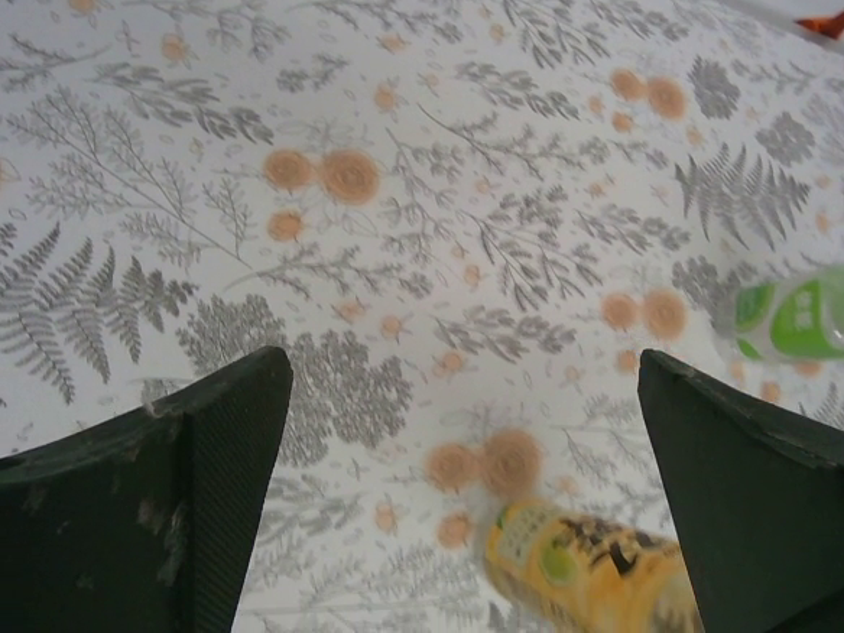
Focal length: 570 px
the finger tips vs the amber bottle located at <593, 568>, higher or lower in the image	Higher.
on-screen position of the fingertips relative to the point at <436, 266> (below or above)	Below.
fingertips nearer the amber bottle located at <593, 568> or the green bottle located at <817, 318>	The amber bottle.
